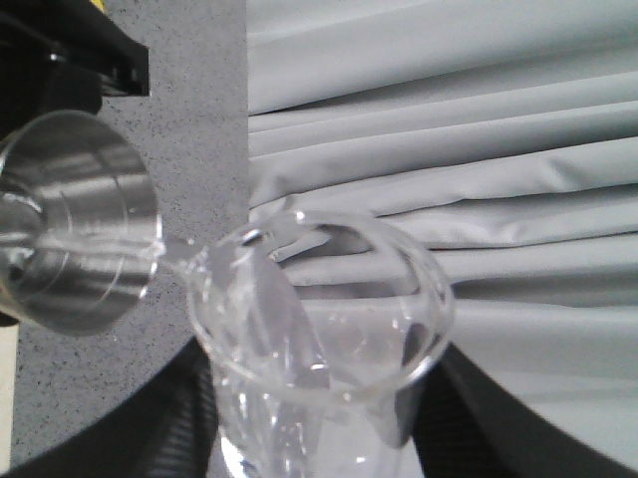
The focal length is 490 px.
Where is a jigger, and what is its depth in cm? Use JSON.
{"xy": [74, 179], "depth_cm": 11.5}
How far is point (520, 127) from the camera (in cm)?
50.4
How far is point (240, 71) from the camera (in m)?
0.60
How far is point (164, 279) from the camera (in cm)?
42.8
